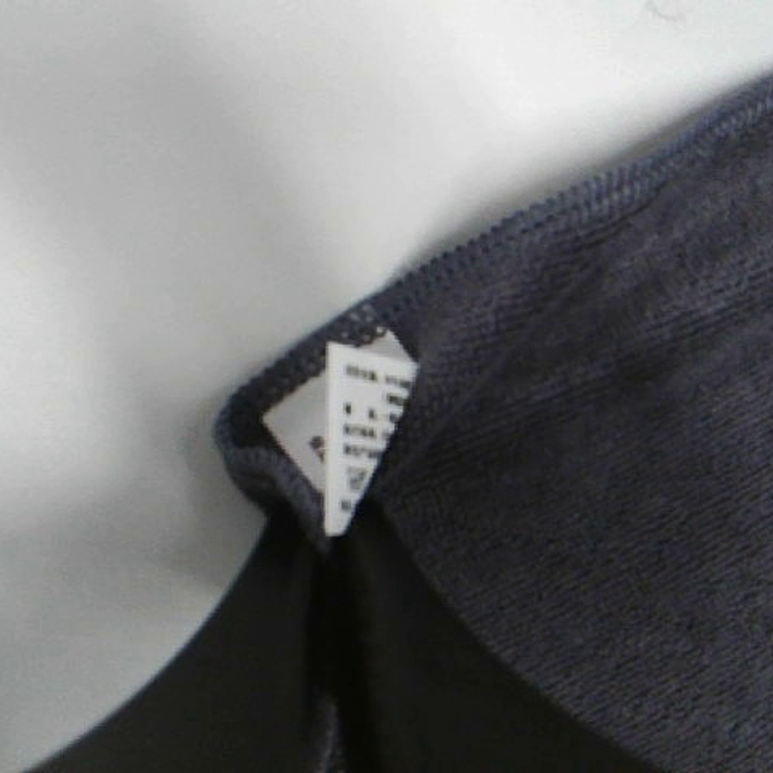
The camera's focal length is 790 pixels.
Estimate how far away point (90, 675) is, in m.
0.124
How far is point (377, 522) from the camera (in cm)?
10.8
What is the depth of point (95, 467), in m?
0.123
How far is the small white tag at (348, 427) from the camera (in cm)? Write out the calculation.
Real size ≈ 1.7 cm
Opposite edges: (286, 398), (385, 445)
Size in the image = √((385 - 286)² + (445 - 398)²) = 110 px
Depth = focal length · real size / size in the image = 790 · 1.7 / 110 = 12.2 cm
